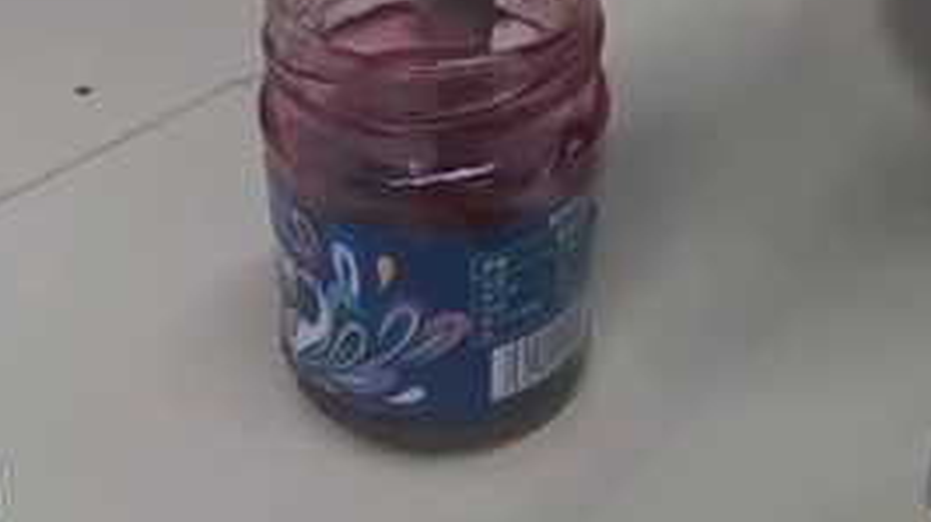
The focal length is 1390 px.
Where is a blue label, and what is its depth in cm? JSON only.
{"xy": [428, 331], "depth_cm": 22.1}
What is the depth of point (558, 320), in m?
0.23
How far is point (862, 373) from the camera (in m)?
0.25
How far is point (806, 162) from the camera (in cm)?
30.0
